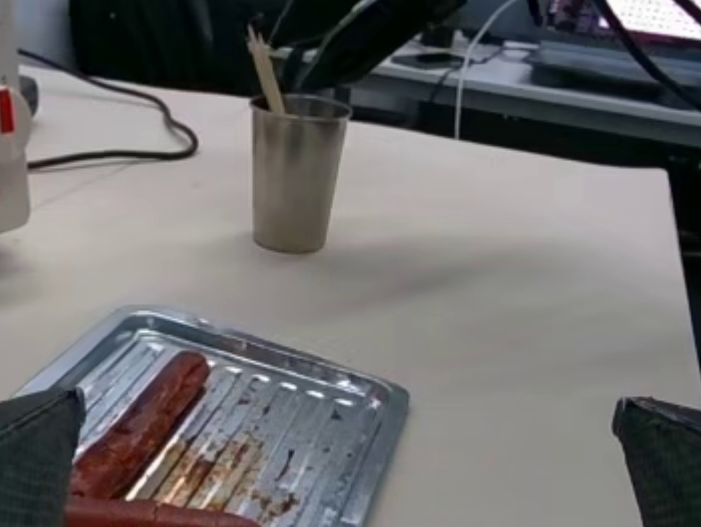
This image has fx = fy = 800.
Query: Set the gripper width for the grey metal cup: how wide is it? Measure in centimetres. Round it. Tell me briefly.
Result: 5 cm or so.
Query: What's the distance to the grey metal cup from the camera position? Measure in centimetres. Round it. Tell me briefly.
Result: 46 cm or so.
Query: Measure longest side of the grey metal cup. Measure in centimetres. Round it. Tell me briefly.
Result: It comes to about 9 cm.
